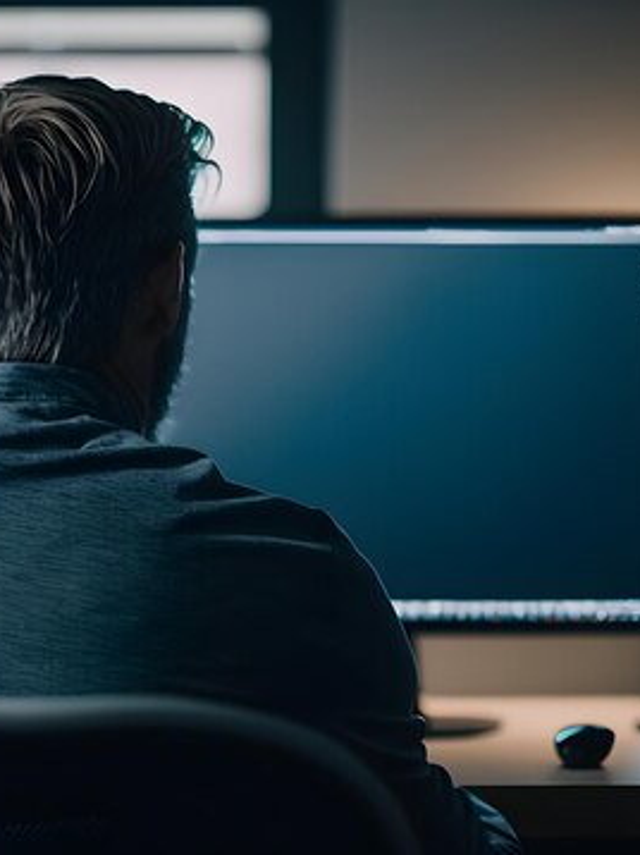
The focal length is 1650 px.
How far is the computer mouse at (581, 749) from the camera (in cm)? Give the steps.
Opposite edges: (552, 743), (615, 743)
Real size ≈ 5.7 cm
Size in the image = 615 - 552 = 63 px
Distance from the camera = focal length × real size / size in the image = 1650 × 5.7 / 63 = 149.3 cm
